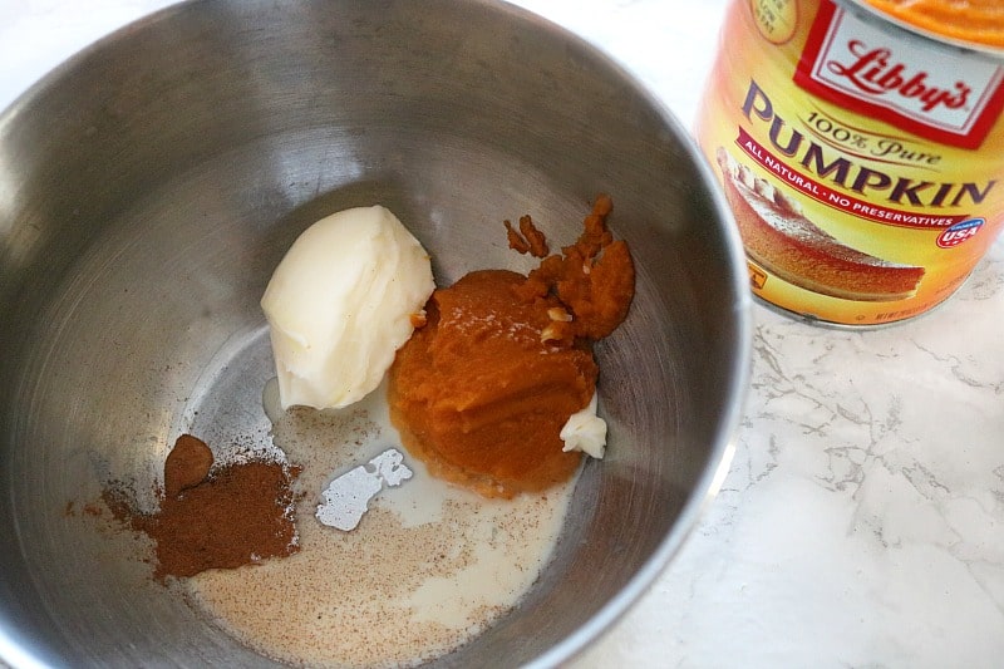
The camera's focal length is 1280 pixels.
> Can the hand, opened 40 mm, get around the butter seen at [344, 306]? Return JSON.
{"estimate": false}
> how long is the butter seen at [344, 306]
(Unit: mm) Return JSON.
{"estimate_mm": 72}
> length the orange pumpkin puree mound seen at [511, 363] please
(Unit: mm) Return JSON.
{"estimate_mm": 106}
